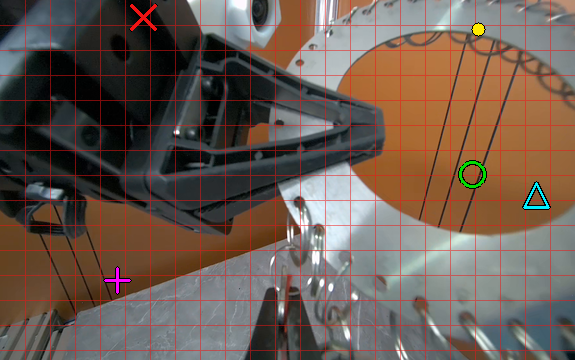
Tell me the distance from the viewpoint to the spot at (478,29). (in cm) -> 9.8 centimetres or so.
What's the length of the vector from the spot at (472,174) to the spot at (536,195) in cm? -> About 7.9 centimetres apart.
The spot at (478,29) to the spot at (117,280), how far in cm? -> approx 75.4 centimetres
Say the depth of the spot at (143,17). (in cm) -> Looks like 6.8 centimetres.
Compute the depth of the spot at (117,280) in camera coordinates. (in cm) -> Looks like 55.6 centimetres.
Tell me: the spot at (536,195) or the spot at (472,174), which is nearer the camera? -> The spot at (536,195), by the look of it.
